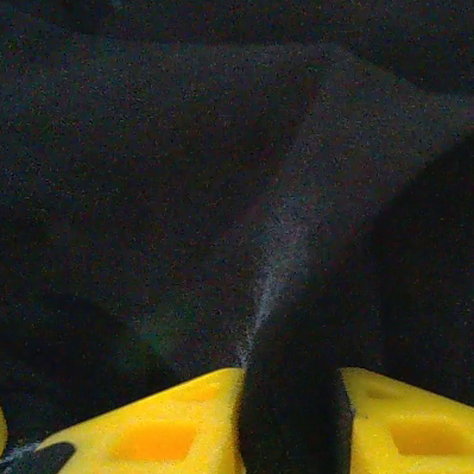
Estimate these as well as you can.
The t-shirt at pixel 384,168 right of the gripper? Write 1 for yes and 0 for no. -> 1
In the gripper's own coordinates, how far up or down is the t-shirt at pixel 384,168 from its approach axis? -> up: 0.042 m
